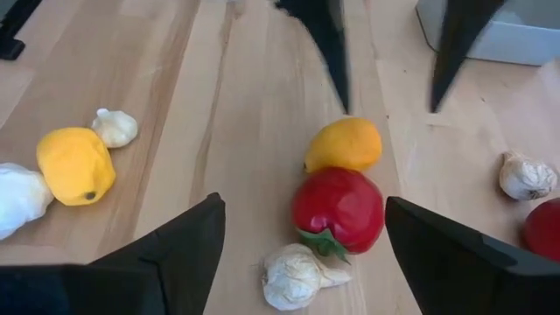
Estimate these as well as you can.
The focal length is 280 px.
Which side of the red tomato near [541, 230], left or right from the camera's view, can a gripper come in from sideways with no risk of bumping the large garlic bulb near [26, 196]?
right

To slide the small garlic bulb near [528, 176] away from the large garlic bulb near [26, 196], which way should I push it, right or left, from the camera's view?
right

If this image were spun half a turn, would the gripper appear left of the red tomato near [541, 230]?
no

